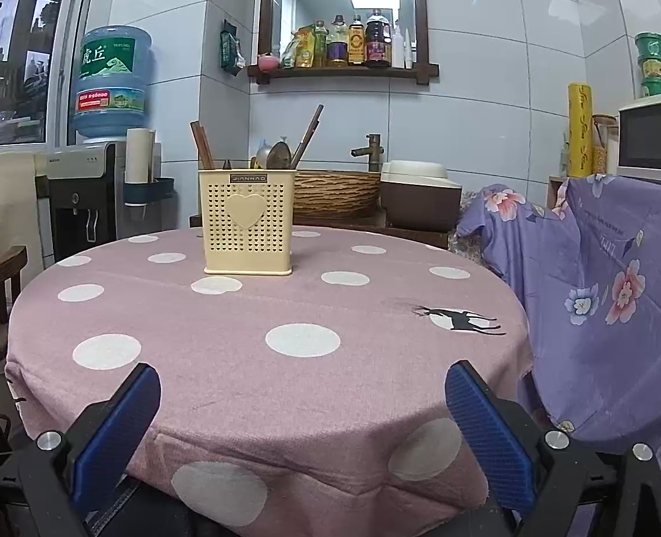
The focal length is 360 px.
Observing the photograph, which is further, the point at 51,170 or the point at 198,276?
the point at 51,170

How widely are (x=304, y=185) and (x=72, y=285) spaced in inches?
28.08

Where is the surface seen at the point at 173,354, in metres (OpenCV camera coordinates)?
(-0.137, 0.076, 0.286)

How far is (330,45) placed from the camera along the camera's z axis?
1185 mm

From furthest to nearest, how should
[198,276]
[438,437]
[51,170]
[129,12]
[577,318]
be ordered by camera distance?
[129,12]
[51,170]
[577,318]
[198,276]
[438,437]

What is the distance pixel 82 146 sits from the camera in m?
0.851

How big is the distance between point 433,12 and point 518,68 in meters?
0.413

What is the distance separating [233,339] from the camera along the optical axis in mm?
325

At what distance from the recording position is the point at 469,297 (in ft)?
1.526

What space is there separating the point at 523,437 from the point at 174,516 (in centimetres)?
26.0

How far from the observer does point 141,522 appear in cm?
19.2

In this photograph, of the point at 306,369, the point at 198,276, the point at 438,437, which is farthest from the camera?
the point at 198,276

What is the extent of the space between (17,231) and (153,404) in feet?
3.940

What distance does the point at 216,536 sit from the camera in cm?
20.4

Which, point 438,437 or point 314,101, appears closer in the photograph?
point 438,437

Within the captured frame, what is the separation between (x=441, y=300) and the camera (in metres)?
0.454

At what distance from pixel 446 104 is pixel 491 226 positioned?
2.134ft

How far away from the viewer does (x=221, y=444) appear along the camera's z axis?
195 millimetres

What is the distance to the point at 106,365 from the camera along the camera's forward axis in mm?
251

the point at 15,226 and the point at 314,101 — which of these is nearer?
the point at 15,226

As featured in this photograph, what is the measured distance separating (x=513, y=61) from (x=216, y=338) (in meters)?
1.487

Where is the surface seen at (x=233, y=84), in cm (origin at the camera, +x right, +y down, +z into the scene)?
(-36.5, -71.6, 122.3)

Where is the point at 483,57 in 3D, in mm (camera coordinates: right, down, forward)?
(631, -833, 1158)
